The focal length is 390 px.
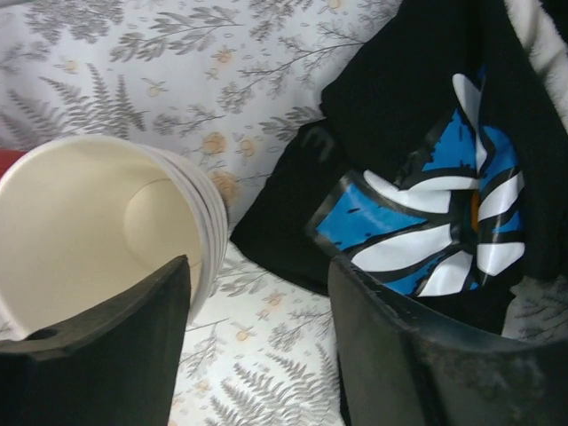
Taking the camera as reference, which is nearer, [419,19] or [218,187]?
[419,19]

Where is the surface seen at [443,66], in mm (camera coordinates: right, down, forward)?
(102, -94, 252)

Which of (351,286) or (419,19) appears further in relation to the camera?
(419,19)

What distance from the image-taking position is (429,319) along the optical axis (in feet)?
0.29

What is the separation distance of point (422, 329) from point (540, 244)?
0.712ft

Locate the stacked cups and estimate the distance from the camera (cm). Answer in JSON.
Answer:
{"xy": [94, 231], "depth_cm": 20.9}

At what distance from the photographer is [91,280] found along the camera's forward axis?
197 mm

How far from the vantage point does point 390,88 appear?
0.26m

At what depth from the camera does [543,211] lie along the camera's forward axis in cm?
24.0

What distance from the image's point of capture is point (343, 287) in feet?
0.40

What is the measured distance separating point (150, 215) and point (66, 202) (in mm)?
65

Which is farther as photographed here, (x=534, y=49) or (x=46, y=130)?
(x=46, y=130)

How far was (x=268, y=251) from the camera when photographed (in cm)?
27.9

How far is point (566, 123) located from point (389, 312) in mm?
211

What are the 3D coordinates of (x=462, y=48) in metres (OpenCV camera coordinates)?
(0.113, -0.104, 0.250)

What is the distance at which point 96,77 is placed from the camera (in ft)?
1.01

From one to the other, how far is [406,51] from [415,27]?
17 millimetres

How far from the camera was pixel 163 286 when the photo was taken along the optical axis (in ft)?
0.35
